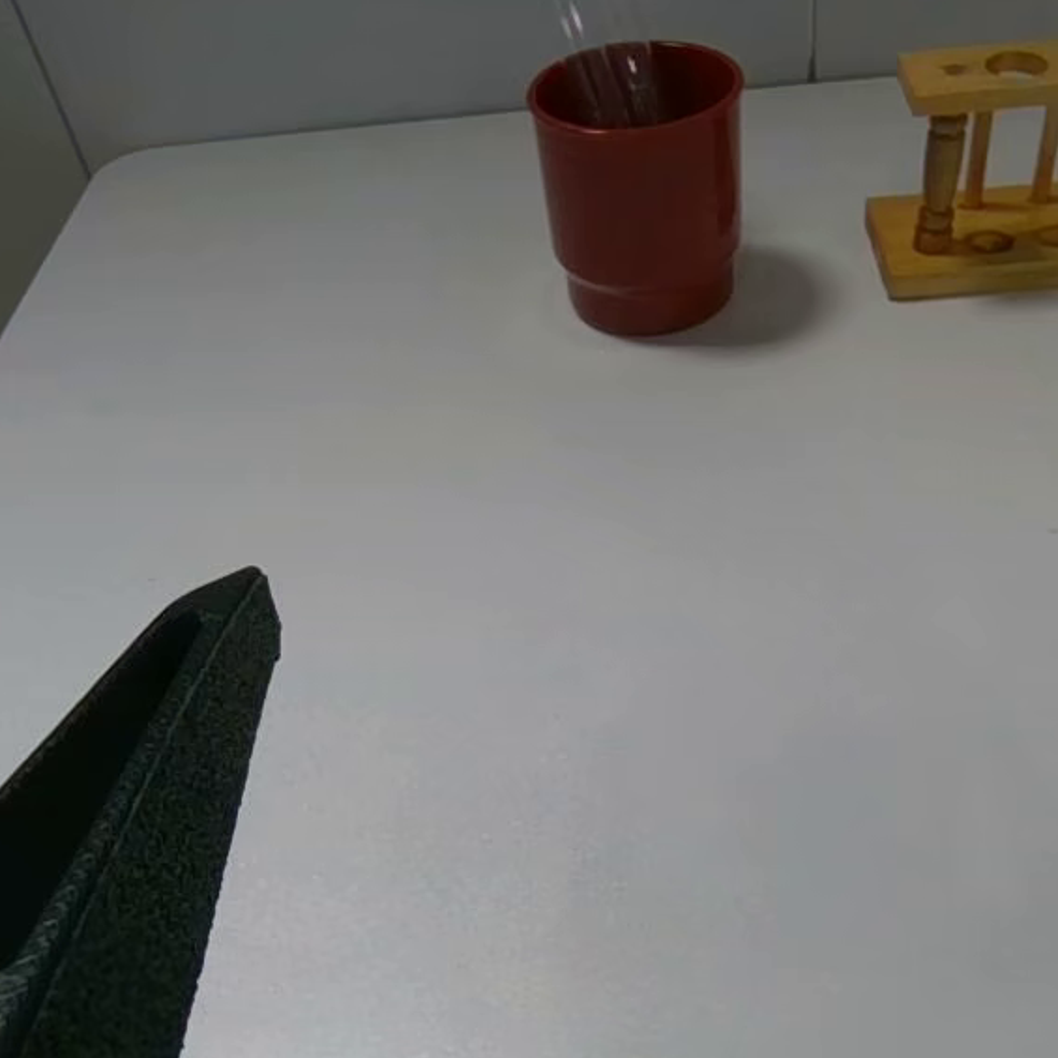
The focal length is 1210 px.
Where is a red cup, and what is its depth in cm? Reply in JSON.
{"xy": [645, 178], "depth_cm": 44.0}
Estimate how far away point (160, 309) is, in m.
0.525
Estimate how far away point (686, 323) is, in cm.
49.5
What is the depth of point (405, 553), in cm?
41.1
